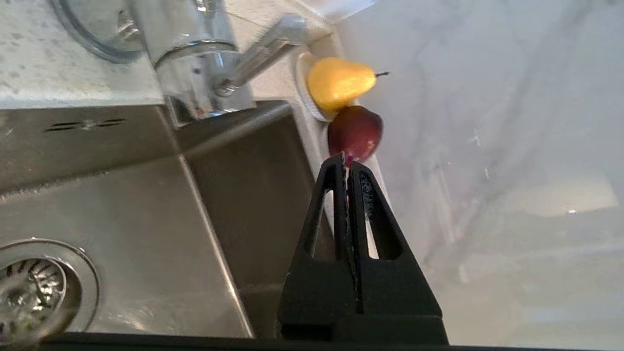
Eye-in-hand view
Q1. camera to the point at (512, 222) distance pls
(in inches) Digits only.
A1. 19.0

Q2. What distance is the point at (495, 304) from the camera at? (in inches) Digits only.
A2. 20.1

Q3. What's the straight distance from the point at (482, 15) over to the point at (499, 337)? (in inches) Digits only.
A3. 19.8

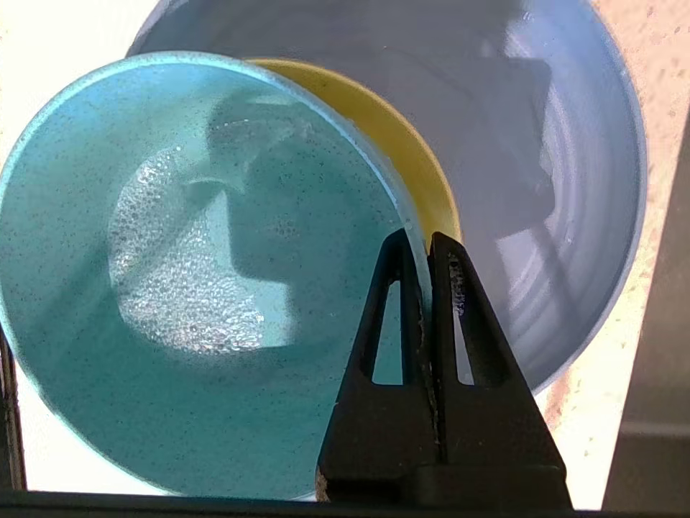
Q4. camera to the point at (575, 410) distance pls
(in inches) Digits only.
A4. 8.6

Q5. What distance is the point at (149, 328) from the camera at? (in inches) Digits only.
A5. 6.9

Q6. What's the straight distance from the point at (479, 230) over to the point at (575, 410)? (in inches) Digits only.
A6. 4.1

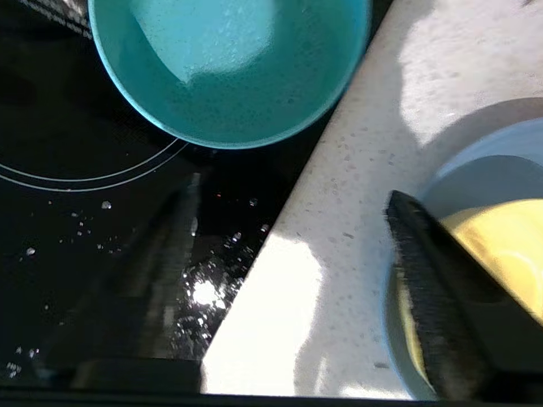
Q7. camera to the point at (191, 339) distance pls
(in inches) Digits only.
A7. 8.8

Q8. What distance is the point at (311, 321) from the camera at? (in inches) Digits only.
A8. 9.0

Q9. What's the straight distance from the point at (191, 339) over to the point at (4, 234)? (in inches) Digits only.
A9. 4.9

